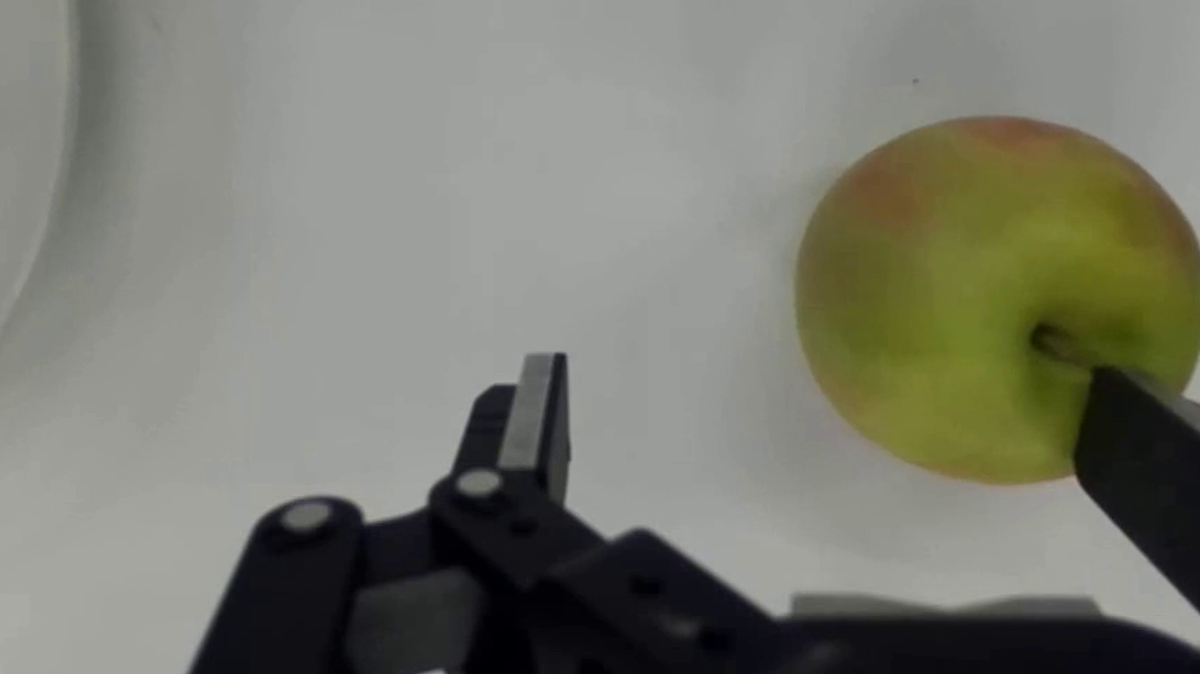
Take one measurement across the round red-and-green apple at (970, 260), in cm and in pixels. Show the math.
Actual span: about 5.9 cm
Edge pixels: (883, 145), (1081, 407)
Span in pixels = sqrt((1081 - 883)^2 + (407 - 145)^2) = 328 px
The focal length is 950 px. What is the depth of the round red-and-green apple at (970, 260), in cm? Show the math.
Depth = focal length * actual span / span in pixels = 950 * 5.9 / 328 = 17.1 cm
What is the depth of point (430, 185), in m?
0.215
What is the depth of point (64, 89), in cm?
18.8
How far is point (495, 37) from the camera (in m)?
0.208
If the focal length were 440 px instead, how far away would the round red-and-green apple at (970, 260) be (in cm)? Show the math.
Depth = focal length * actual span / span in pixels = 440 * 5.9 / 328 = 7.9 cm
